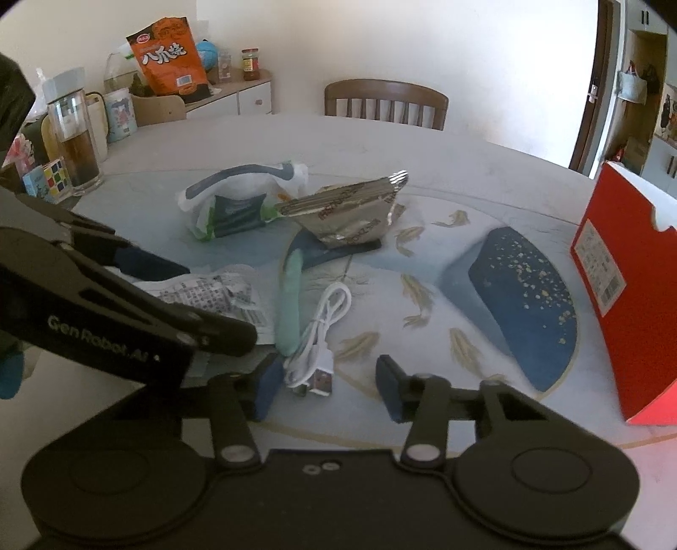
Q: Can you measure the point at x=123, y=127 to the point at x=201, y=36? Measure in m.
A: approx. 0.758m
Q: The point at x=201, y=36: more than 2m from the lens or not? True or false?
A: false
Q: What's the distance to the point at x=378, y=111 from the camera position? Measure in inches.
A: approx. 41.2in
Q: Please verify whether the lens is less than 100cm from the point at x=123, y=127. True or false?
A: true
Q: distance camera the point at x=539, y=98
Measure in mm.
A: approx. 862mm
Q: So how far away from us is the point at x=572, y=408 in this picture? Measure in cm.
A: approx. 14.4cm
